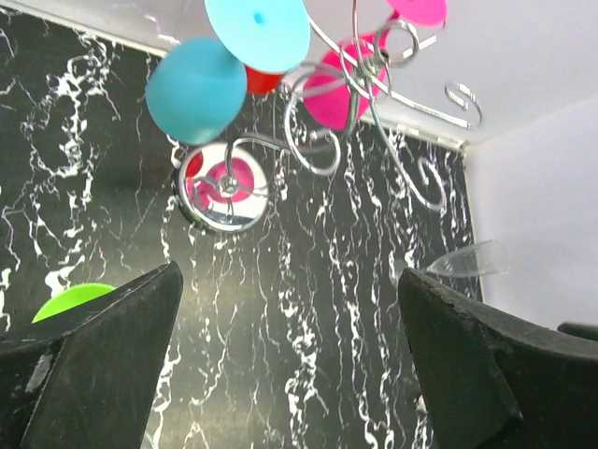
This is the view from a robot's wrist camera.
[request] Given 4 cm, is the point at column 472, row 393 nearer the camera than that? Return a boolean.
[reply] False
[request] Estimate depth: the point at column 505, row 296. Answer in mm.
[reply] 858 mm.
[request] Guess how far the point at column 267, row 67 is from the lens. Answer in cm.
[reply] 23.1 cm.
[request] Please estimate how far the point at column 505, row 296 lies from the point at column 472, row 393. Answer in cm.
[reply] 90.5 cm.
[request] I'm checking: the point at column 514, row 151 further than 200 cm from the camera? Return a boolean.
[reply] False
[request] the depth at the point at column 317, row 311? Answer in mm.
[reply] 601 mm.
